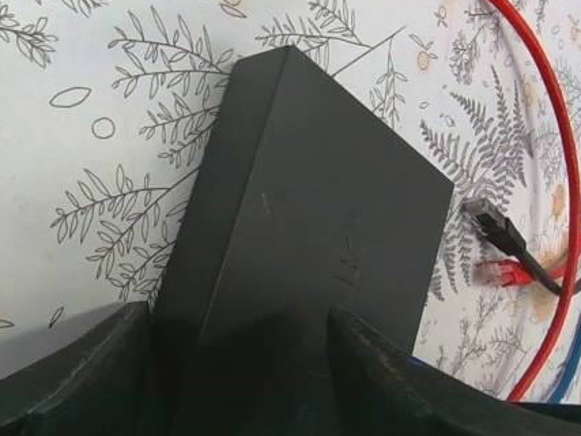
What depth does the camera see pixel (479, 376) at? 297 mm
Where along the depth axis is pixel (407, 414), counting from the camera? 77 mm
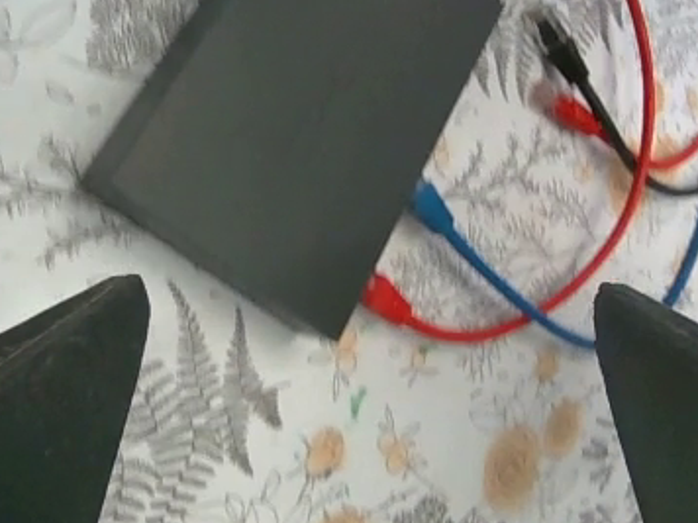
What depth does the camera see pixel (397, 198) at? 284 mm
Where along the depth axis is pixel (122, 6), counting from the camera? 239 mm
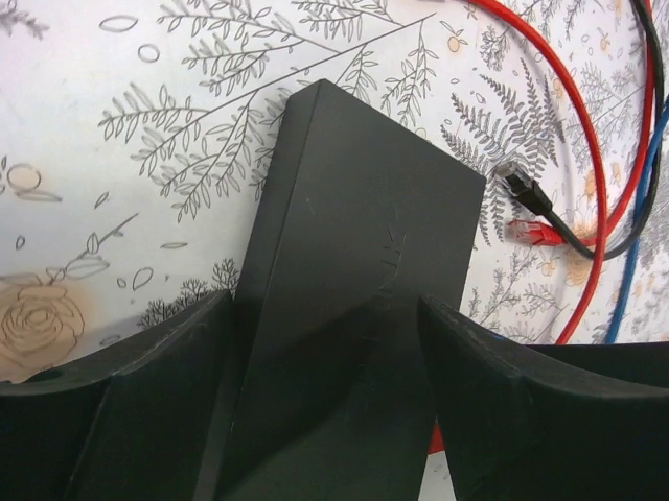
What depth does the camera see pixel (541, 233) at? 250 mm
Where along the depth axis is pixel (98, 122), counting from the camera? 127 mm
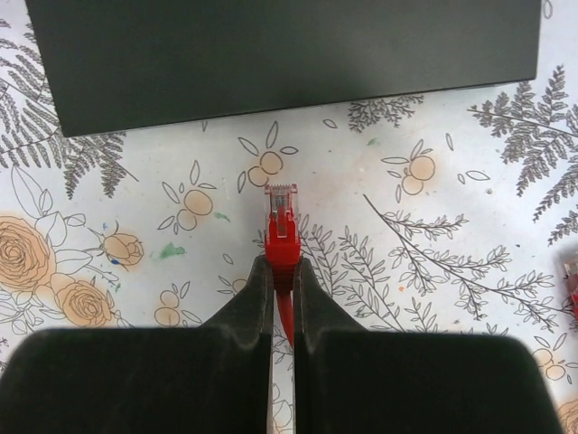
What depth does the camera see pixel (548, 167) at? 137 mm
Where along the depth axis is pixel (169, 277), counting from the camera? 166 mm
